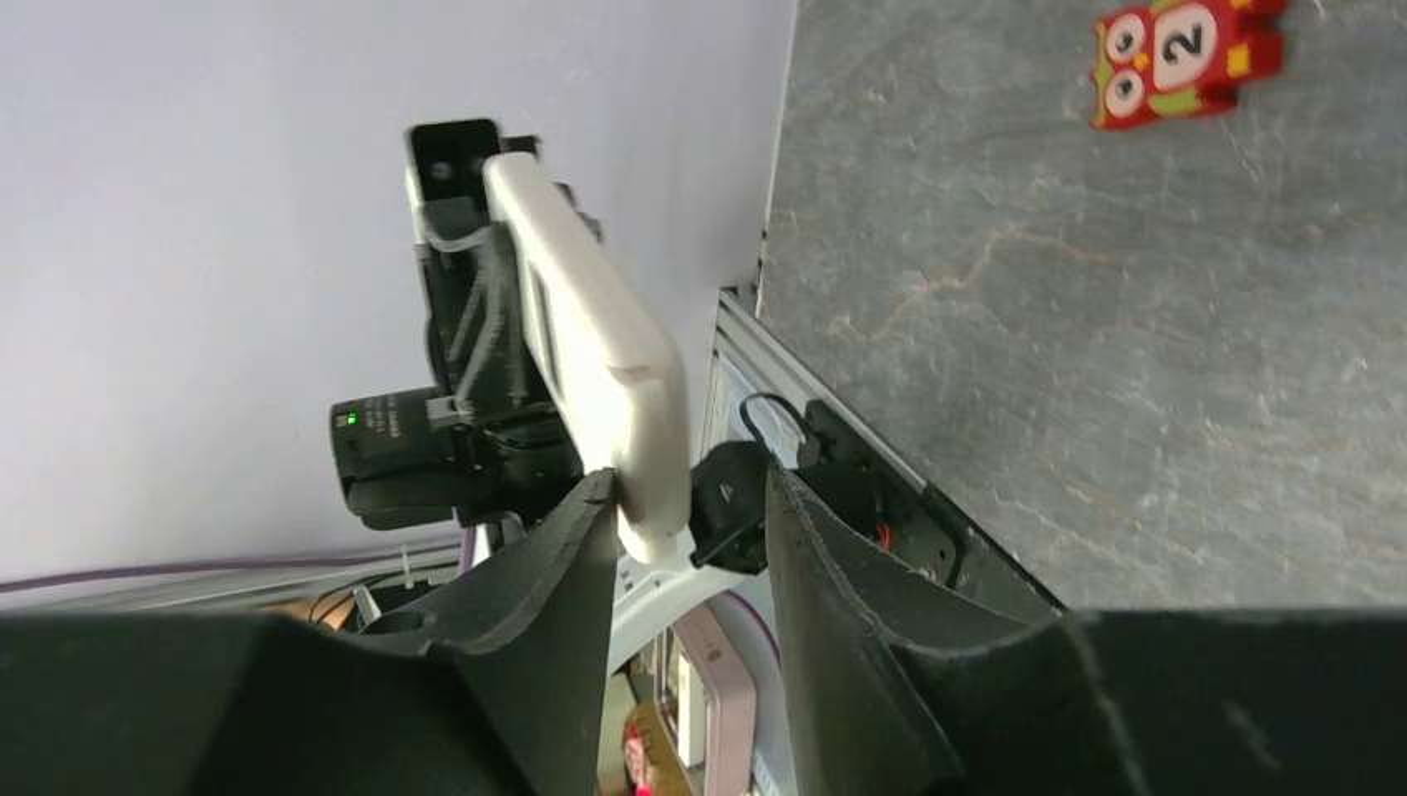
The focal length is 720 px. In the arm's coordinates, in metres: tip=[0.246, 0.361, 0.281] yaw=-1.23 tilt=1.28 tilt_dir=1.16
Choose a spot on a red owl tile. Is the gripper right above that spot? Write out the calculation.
Red owl tile: pixel (1185, 48)
Spot straight below the gripper: (693, 482)
Error right in the image ≈ -0.076 m, after correcting for the viewing angle (in raw pixels, the point is right of the landing spot)
Error up in the image ≈ 0.132 m
Image right, in the arm's axes = (cos(yaw), sin(yaw)) = (cos(-1.23), sin(-1.23)) = (0.334, -0.942)
Image up, in the arm's axes = (-sin(yaw), cos(yaw)) = (0.942, 0.334)
Move = error right × image right + error up × image up = -0.076 × (0.334, -0.942) + 0.132 × (0.942, 0.334) = (0.099, 0.116) m
Target = tip + move = (0.246, 0.361) + (0.099, 0.116) = (0.345, 0.477) m
Distance to move = √(0.099² + 0.116²) = 0.153 m
Lined up (within 0.02 m)? 0.153 ≥ 0.02, so no
